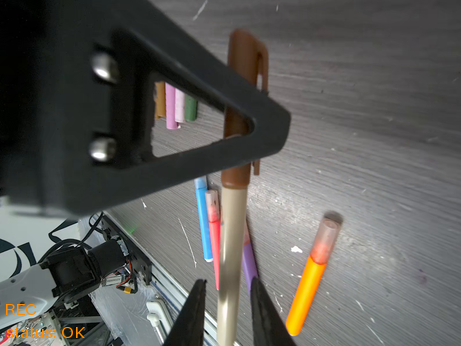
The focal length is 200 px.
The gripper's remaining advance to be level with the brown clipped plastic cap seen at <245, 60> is 0.02 m.
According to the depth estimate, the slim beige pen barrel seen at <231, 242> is 0.09 m from the camera.
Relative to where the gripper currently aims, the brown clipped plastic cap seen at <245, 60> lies 0.01 m to the right and 0.09 m up.
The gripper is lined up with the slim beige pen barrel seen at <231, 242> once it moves 0.00 m to the right and 0.02 m up.
